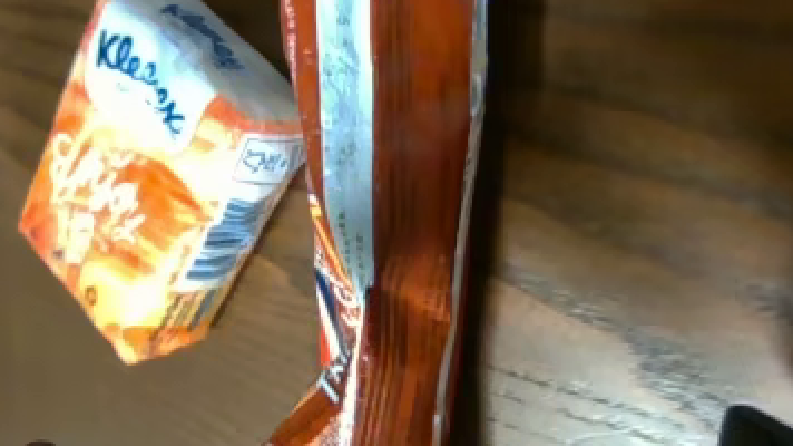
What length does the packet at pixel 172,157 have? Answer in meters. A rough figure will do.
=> 0.07 metres
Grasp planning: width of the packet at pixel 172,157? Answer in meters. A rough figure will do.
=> 0.05 metres
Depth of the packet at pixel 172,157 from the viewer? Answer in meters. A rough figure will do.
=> 0.14 metres
